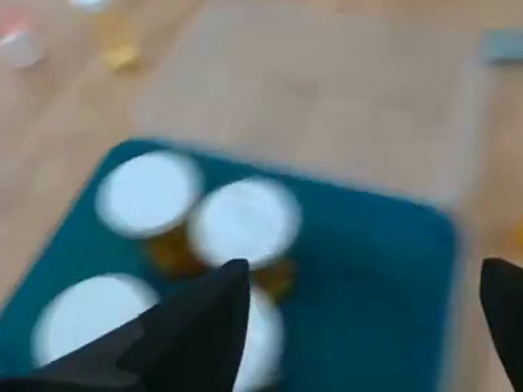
what's the in-plane offset to the teal bin seen at (380, 295) from the tool tip's line
I need it in centimeters. A rough figure will do. Answer in JSON. Positive means right and up.

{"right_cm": 2, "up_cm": -9}

How far does the arm still need to advance before the fingertips are even with the teal bin seen at (380, 295), in centimeters? A rough figure will do. Answer in JSON.

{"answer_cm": 13}

